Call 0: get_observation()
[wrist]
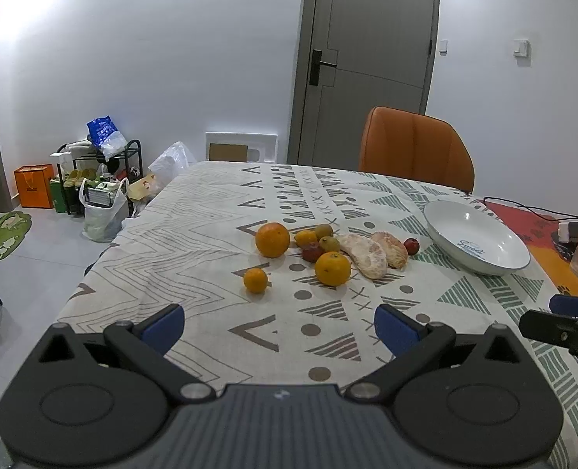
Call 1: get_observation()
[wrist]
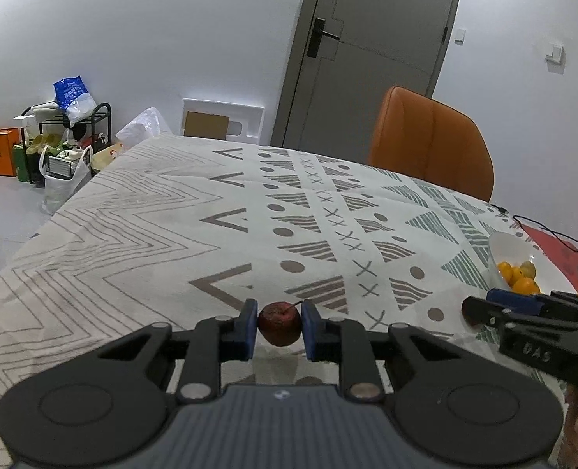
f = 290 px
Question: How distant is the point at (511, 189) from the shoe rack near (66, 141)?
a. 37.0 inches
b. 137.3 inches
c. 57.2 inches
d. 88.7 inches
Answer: d. 88.7 inches

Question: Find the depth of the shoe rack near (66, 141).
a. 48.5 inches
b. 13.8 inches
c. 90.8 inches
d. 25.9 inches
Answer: a. 48.5 inches

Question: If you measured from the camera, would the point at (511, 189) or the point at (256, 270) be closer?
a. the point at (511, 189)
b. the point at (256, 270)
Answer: b. the point at (256, 270)

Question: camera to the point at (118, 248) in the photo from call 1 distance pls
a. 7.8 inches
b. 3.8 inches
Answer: a. 7.8 inches

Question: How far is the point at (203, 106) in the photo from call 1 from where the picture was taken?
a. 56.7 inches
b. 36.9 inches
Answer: a. 56.7 inches

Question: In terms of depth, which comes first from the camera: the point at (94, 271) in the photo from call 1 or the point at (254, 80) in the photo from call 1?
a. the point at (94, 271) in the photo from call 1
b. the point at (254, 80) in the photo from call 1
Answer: a. the point at (94, 271) in the photo from call 1

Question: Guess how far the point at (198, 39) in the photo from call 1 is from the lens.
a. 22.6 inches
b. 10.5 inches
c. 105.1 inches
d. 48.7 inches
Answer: d. 48.7 inches

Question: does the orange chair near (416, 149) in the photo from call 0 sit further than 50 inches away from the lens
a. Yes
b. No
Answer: b. No

